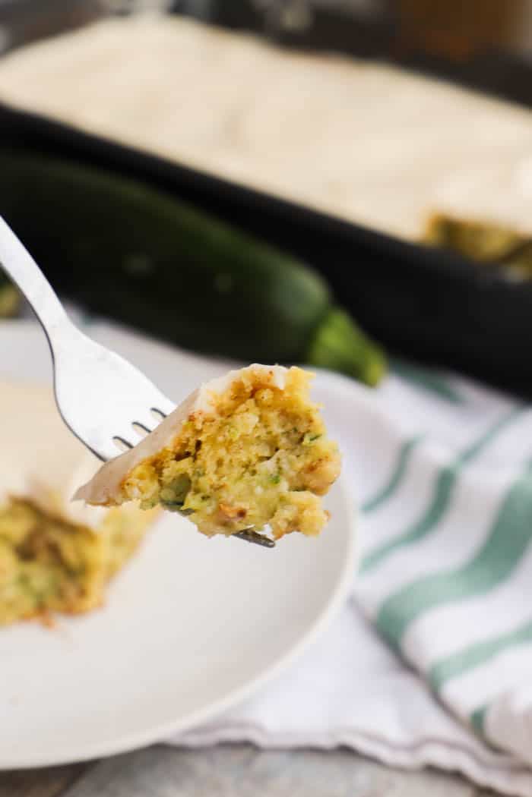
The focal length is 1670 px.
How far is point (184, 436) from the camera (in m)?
0.333
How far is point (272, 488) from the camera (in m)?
0.337
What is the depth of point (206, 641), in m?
0.442
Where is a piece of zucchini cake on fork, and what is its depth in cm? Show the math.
Pixel: (234, 458)
Opposite edges: (78, 492), (332, 442)
Span in the image = sqrt((332 - 78)^2 + (492 - 442)^2) = 259 px
Real span: about 5.2 cm
Depth = focal length * real span / span in the image = 1670 * 5.2 / 259 = 33.5 cm
